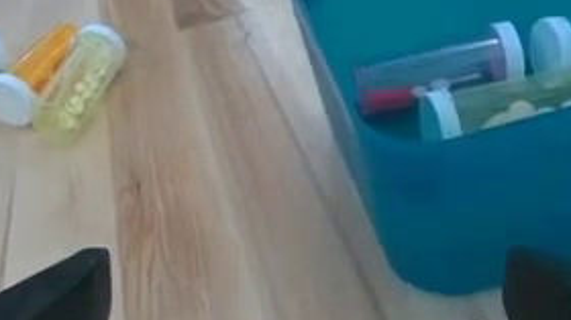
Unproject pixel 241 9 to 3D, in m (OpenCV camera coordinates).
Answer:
(-0.025, -0.084, 0.369)

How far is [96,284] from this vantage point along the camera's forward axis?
0.095 m

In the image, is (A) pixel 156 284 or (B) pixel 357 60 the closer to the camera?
(A) pixel 156 284

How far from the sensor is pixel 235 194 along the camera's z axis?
9.92 inches

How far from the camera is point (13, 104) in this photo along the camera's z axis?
1.002 feet

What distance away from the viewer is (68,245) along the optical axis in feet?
0.807

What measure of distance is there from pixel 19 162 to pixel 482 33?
0.683 ft

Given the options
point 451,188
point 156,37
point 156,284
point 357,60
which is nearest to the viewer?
point 451,188

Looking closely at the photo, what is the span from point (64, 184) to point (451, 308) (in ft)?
0.543

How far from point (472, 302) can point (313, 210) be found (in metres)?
0.065

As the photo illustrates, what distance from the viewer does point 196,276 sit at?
0.224 meters

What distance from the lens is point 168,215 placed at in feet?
0.820

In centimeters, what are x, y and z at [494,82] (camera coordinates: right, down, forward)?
(8.0, -3.0, 25.8)

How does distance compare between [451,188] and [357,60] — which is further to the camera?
[357,60]

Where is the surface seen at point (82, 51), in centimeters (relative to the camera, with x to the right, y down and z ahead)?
(-10.0, -5.3, 32.1)

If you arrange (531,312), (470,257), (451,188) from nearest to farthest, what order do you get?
1. (531,312)
2. (451,188)
3. (470,257)

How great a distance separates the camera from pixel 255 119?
287mm

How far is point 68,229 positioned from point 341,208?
0.347 ft

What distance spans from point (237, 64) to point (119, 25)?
0.097 meters

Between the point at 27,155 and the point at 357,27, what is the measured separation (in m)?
0.158

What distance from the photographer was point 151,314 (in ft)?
0.702

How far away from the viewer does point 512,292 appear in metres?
0.107

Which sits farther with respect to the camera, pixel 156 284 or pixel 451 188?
pixel 156 284
